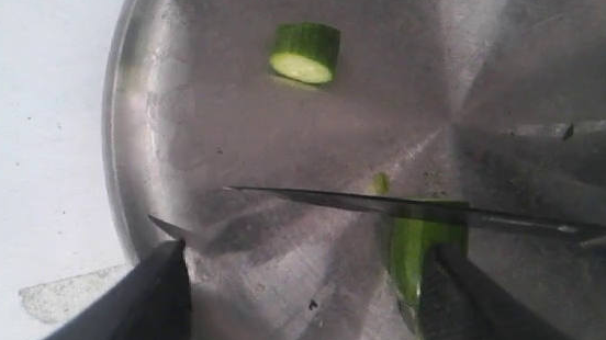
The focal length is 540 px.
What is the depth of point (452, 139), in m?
0.197
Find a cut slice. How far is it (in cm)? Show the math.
Position in the image: (304, 52)
Opposite edges: (272, 45), (337, 58)
Apparent size = sqrt((337 - 272)**2 + (58 - 45)**2) = 66 px
Real size ~ 2.1 cm
Distance = focal length * real size / apparent size = 540 * 2.1 / 66 = 17.2 cm
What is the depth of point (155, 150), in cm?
18.9
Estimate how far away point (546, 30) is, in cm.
20.1
